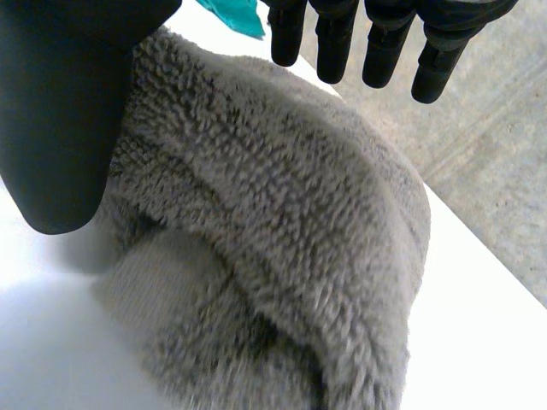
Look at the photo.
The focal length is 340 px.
The depth at the point at column 409, row 154 is 62.1 cm.
The depth of the point at column 416, row 161 is 61.2 cm.
The distance from the point at column 409, row 154 to the point at column 416, row 161 is 1.9 cm.
